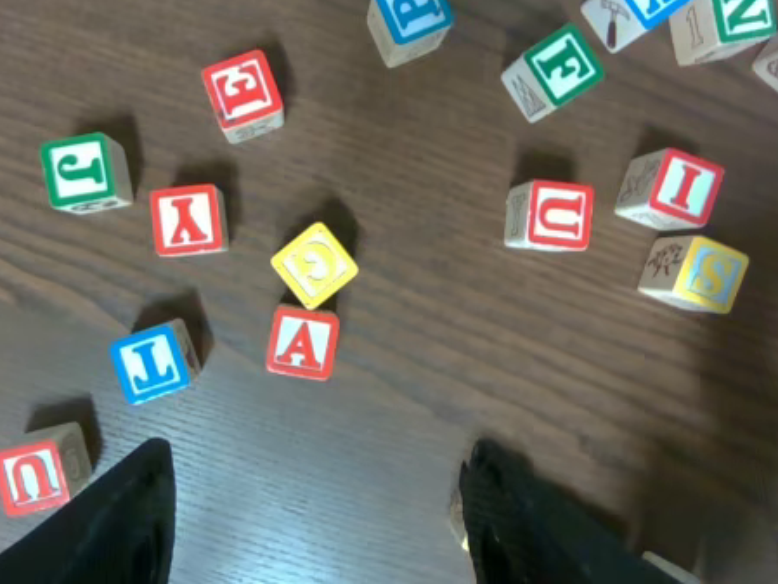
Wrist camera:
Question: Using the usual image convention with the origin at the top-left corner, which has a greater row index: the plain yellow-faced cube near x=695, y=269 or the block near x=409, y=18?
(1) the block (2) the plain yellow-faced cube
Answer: 2

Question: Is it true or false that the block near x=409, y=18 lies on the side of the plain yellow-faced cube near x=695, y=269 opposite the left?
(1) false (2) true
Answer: 1

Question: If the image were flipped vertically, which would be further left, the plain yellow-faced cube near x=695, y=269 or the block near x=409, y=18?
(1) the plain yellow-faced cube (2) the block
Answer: 2

